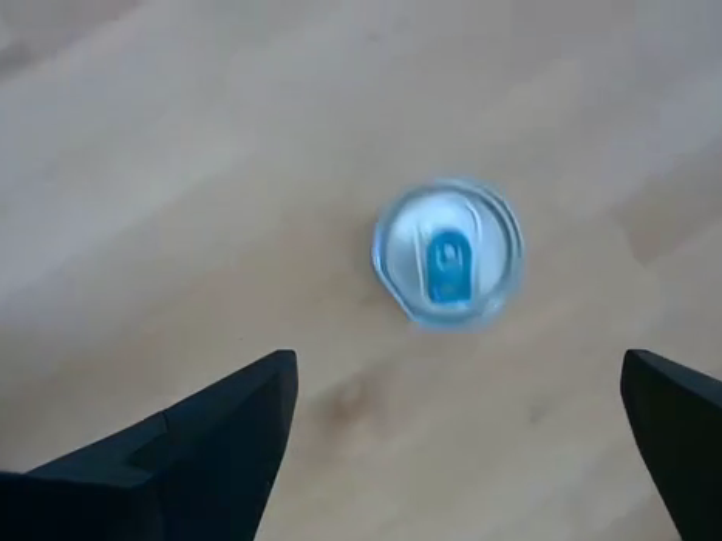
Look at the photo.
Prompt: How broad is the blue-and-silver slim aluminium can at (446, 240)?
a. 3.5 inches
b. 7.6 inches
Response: a

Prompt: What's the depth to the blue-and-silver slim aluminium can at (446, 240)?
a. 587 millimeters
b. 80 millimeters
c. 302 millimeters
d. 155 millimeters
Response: c

